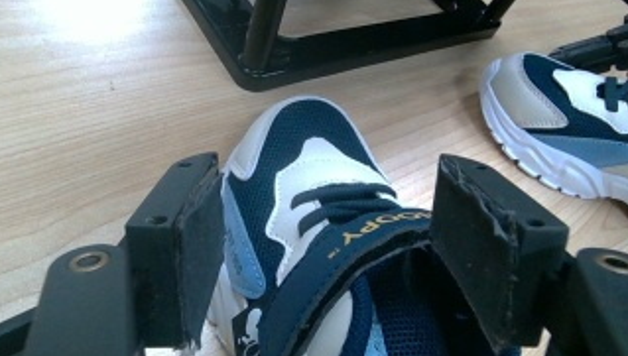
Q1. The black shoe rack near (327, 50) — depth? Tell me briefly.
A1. 29.5 centimetres.

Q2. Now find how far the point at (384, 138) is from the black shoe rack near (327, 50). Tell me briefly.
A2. Best guess: 7.3 centimetres.

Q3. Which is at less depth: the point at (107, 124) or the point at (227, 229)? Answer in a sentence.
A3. The point at (227, 229) is closer.

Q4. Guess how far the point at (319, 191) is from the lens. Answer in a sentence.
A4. The camera is 16.6 centimetres from the point at (319, 191).

